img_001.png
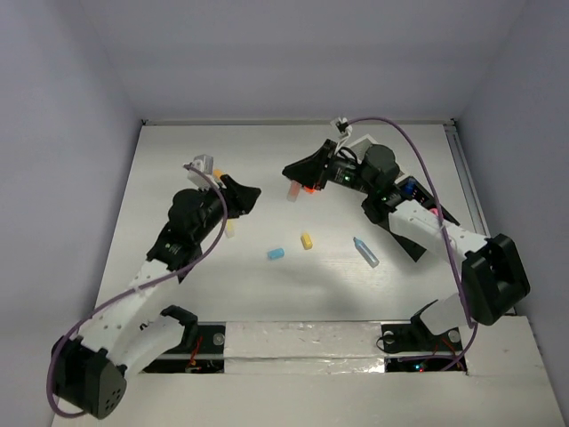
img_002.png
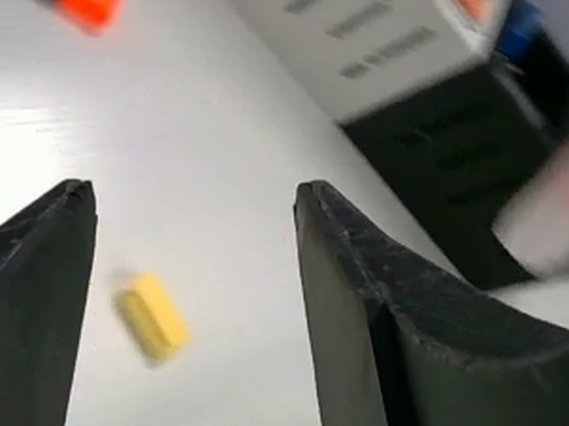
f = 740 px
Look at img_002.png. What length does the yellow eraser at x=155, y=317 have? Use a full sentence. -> Based on the photo, the length of the yellow eraser at x=155, y=317 is estimated at 4.4 cm.
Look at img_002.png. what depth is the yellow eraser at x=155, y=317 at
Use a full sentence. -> The yellow eraser at x=155, y=317 sits 38.4 cm from the camera.
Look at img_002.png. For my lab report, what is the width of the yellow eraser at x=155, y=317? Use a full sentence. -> The estimated width of the yellow eraser at x=155, y=317 is 2.6 cm.
